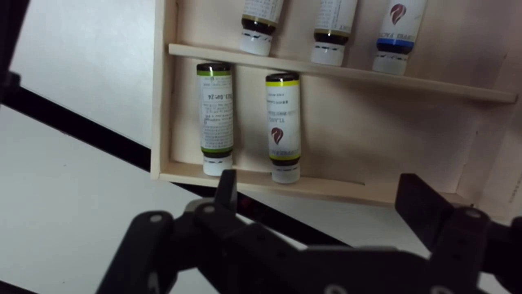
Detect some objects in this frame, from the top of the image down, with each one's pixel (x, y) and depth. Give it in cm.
1. small bottle: [260, 19]; 18.8 cm
2. small bottle: [401, 25]; 19.4 cm
3. small bottle: [332, 31]; 19.2 cm
4. small bottle: [215, 85]; 19.8 cm
5. small bottle: [283, 98]; 20.3 cm
6. wooden tray: [452, 122]; 24.0 cm

